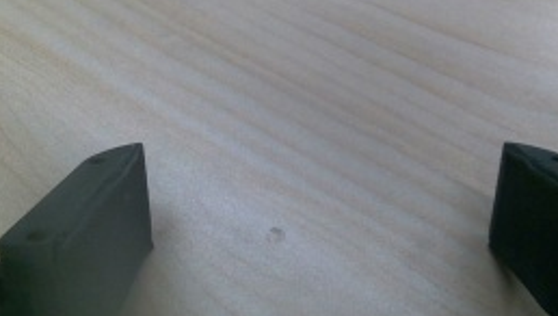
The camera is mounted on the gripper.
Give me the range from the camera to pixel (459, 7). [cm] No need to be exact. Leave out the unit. 14
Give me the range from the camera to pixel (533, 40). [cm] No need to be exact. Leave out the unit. 13
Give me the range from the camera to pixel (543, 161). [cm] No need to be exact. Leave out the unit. 8
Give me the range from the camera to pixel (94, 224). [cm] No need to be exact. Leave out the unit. 7
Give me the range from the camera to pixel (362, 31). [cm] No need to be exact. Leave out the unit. 13
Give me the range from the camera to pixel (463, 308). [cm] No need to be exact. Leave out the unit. 10
